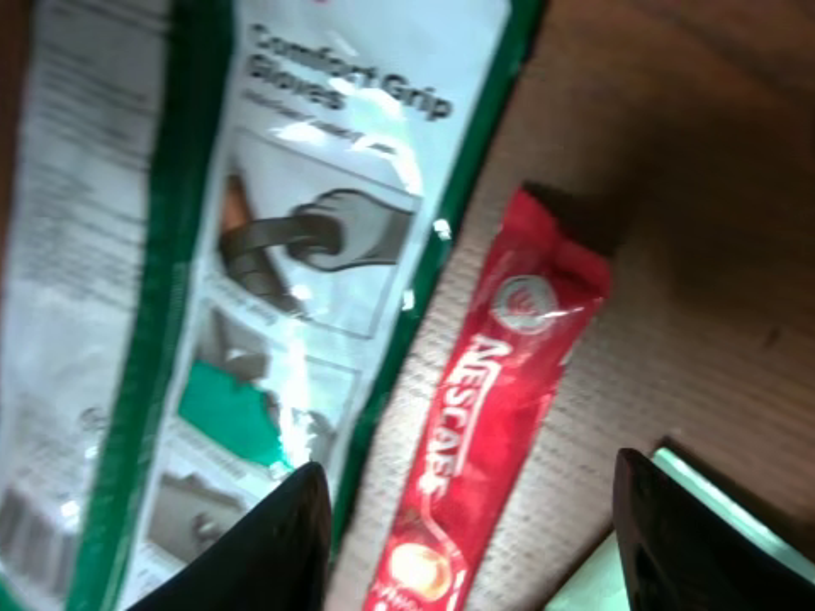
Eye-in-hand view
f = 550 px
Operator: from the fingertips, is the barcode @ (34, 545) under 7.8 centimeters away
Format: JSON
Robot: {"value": false}
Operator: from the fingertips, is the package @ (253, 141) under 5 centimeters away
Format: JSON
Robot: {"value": false}
